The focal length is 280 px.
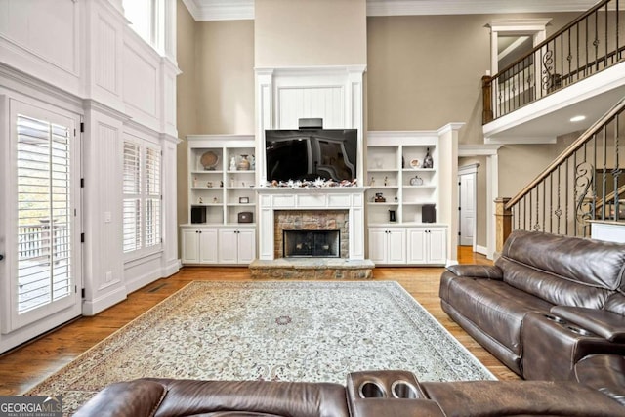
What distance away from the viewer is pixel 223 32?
5.96 meters

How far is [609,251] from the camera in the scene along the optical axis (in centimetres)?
200

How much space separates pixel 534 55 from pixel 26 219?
887cm

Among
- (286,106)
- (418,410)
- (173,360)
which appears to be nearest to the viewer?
(418,410)

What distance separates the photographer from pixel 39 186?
8.56ft

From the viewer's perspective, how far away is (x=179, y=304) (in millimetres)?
3418

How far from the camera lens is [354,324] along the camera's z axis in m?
2.83

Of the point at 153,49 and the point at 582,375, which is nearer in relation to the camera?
the point at 582,375

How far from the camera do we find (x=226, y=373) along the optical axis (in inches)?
80.6

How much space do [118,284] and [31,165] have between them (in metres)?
1.69

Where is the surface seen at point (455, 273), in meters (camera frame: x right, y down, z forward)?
(1.48, 0.68, 2.90)

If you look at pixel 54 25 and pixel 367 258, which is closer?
pixel 54 25

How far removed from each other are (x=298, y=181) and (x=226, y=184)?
161 cm

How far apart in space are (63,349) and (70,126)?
86.2 inches

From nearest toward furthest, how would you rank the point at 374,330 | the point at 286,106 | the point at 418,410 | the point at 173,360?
the point at 418,410
the point at 173,360
the point at 374,330
the point at 286,106

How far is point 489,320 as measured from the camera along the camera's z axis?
7.17 feet

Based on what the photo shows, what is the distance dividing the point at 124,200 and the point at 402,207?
492 cm

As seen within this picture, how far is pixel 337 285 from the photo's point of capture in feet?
13.7

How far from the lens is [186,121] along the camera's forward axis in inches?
220

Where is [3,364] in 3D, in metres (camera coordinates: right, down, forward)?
(-2.41, 1.22, 2.18)

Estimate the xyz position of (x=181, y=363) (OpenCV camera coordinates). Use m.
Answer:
(-1.02, 1.21, 2.17)

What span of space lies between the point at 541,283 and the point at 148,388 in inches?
112

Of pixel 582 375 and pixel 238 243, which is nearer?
pixel 582 375
